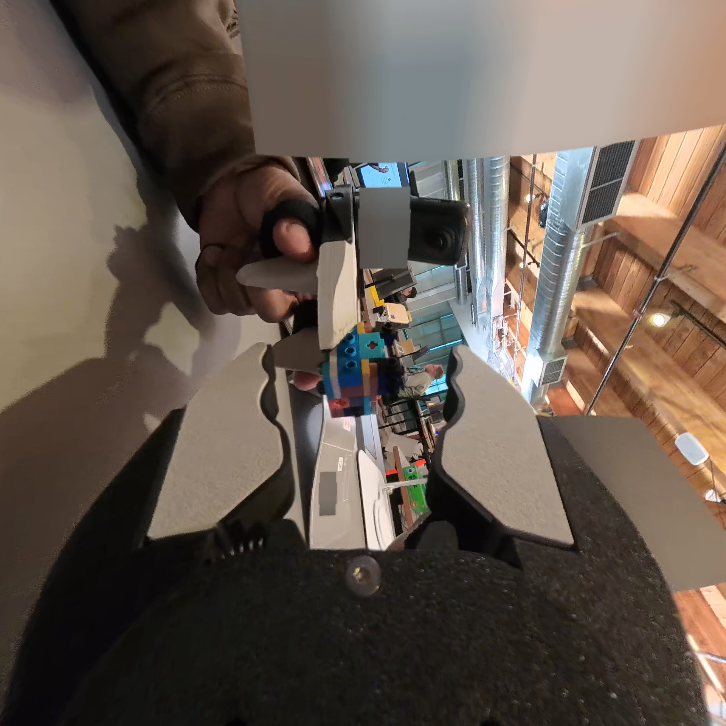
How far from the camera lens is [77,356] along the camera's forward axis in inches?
5.39

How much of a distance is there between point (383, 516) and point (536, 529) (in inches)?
19.96

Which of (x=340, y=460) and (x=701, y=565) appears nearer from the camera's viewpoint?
(x=340, y=460)

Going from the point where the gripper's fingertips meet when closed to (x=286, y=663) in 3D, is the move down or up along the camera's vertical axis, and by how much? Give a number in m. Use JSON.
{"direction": "down", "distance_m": 0.049}

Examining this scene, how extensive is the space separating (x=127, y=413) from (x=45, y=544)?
0.191 ft

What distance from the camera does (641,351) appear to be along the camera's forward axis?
3322 millimetres

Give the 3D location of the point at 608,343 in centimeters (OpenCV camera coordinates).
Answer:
(281.1, -21.9, 348.7)

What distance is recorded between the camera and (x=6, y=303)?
11.8 centimetres

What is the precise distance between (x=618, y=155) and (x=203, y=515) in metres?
3.247

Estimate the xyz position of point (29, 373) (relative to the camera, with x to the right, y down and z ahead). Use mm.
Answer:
(-130, 4, 119)

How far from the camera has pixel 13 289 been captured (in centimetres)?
12.2

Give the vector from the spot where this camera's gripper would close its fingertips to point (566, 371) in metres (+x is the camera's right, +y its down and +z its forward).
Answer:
(3.161, 0.147, 4.592)

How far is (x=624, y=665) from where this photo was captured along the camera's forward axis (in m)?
0.044

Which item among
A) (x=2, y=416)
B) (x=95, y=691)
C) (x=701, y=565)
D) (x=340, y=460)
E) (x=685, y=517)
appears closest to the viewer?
(x=95, y=691)

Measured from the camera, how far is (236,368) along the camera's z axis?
0.105 m

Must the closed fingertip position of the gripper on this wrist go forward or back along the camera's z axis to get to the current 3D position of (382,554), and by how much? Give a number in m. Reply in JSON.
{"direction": "back", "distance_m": 0.091}

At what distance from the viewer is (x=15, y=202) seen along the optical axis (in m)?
0.131

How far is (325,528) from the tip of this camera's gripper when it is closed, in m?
0.246

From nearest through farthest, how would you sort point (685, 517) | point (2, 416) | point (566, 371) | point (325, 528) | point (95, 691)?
point (95, 691) < point (2, 416) < point (325, 528) < point (685, 517) < point (566, 371)

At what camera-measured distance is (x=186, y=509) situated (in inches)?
2.46

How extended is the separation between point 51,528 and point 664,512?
0.772 metres

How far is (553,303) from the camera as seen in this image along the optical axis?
3.528 meters

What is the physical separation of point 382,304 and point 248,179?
125.84 inches

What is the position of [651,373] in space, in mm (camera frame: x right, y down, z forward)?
(2982, 108, 3150)

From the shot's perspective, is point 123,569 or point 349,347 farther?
point 349,347

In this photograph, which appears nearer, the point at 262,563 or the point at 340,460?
the point at 262,563

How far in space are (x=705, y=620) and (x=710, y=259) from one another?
161.67 inches
